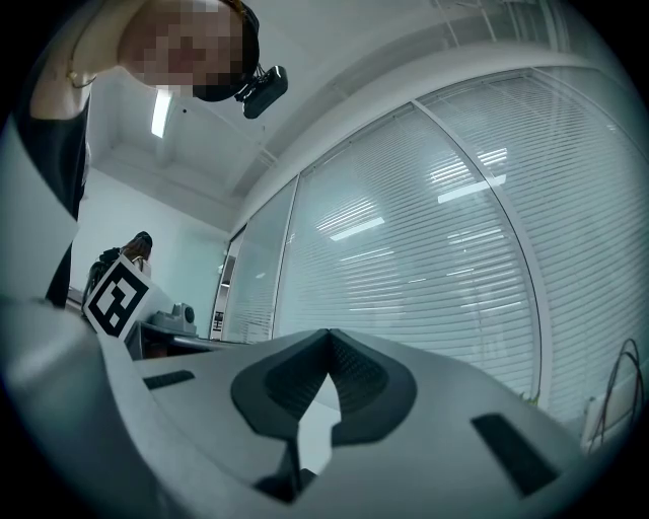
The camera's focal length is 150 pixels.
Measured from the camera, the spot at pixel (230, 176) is 224.0 centimetres away.
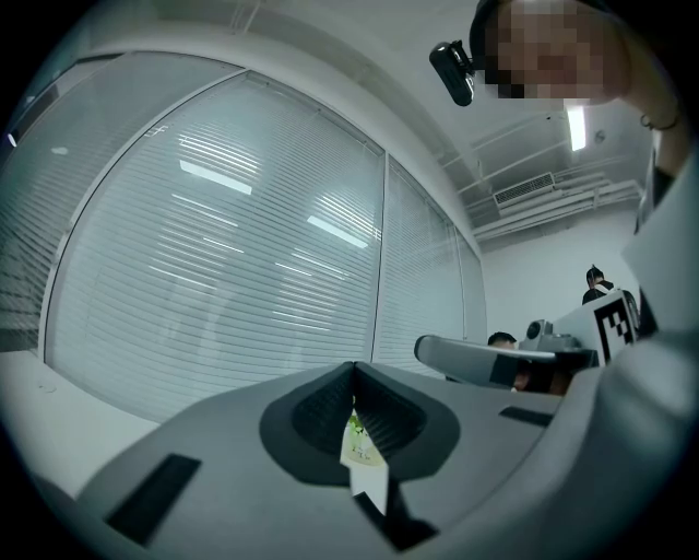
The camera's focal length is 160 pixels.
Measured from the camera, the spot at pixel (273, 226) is 47.2 centimetres away.
